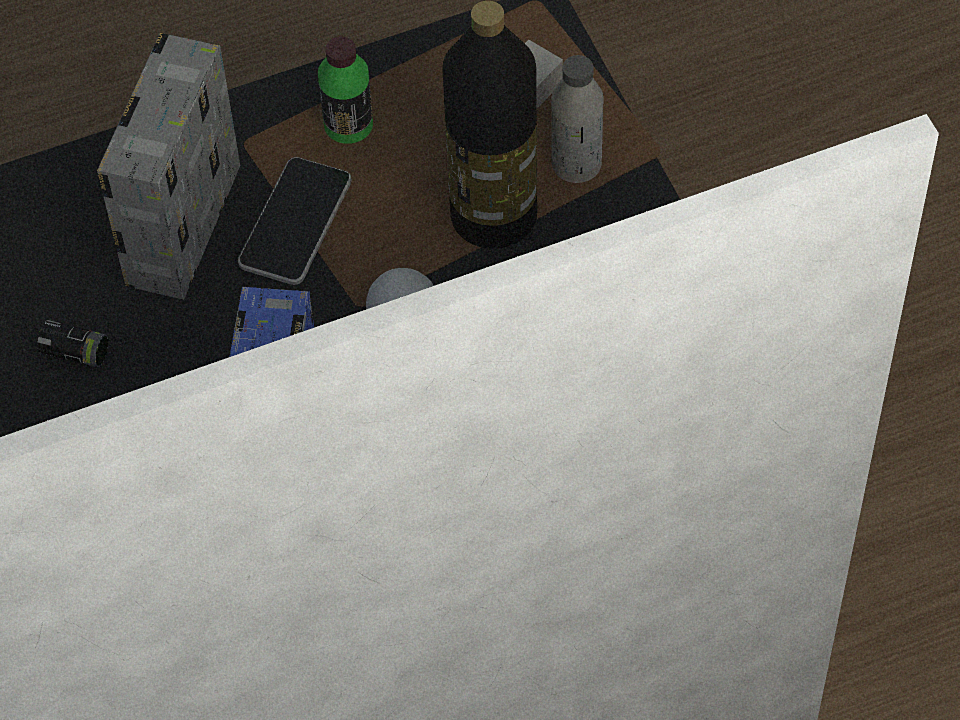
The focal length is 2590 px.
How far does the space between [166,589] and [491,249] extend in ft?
2.20

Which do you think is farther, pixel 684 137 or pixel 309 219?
pixel 684 137

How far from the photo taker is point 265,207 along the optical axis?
2.62 m

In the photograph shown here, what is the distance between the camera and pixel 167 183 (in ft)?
7.99

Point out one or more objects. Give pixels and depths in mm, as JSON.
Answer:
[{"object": "battery", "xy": [72, 343], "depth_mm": 2514}]

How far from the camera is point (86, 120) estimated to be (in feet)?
12.51

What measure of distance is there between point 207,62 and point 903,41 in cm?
164.4

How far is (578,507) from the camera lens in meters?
2.22

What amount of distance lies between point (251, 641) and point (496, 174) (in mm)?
560

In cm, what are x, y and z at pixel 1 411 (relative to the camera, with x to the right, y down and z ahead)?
(-46.3, 5.0, 251.1)

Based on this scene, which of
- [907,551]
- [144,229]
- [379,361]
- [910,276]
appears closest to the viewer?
[379,361]

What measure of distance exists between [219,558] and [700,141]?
1.86 m

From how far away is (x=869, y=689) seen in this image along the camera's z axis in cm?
329.2

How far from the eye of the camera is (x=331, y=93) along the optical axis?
260.8cm

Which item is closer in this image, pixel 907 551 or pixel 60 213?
pixel 60 213

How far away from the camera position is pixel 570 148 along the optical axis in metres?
2.59

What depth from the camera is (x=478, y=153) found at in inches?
97.18

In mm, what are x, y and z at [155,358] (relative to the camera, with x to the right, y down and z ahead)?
(-318, -1, 2540)
